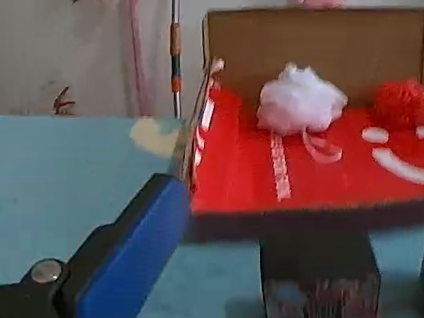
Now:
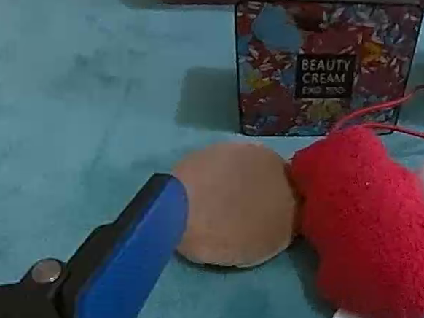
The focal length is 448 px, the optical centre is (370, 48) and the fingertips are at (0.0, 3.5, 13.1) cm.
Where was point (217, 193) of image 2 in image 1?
out of view
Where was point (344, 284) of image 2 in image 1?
out of view
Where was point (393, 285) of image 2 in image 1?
out of view
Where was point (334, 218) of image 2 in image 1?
out of view
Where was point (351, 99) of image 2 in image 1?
out of view
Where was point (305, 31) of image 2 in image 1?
[306, 293]
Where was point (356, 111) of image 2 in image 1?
out of view
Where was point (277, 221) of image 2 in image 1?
out of view
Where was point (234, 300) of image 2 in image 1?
out of view
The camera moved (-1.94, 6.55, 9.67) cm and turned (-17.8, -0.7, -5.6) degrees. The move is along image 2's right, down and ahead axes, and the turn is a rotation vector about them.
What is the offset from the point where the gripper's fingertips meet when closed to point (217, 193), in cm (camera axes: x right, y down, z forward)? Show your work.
Match in image 1: out of view, so can't triangulate
Estimated depth ≈ 14.4 cm
Right of the camera ≈ -5.3 cm
Down from the camera ≈ 5.1 cm
Offset = (right, down, depth) - fingertips = (-5.3, 5.1, 14.4) - (0.0, 3.5, 13.1) = (-5.3, 1.6, 1.3) cm
Is that point where the fingertips would close? no
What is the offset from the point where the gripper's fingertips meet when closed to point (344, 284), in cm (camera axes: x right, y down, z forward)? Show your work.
Match in image 1: out of view, so can't triangulate
Estimated depth ≈ 11.5 cm
Right of the camera ≈ -0.7 cm
Down from the camera ≈ 6.7 cm
Offset = (right, down, depth) - fingertips = (-0.7, 6.7, 11.5) - (0.0, 3.5, 13.1) = (-0.7, 3.2, -1.6) cm
Is that point where the fingertips would close? no
